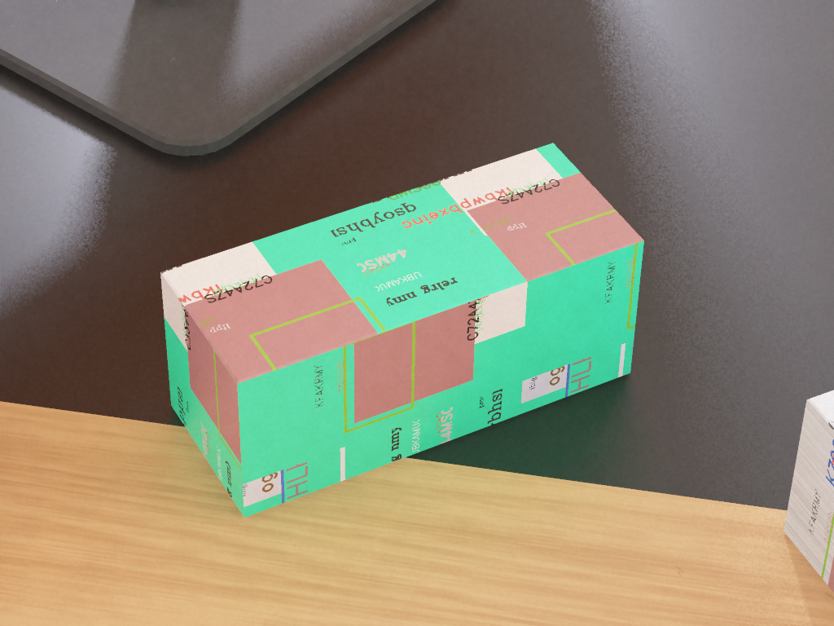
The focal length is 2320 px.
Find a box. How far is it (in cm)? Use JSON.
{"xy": [399, 325], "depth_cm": 90.6}
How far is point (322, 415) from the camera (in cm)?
91.5
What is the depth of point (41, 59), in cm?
114.4
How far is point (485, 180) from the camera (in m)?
0.97
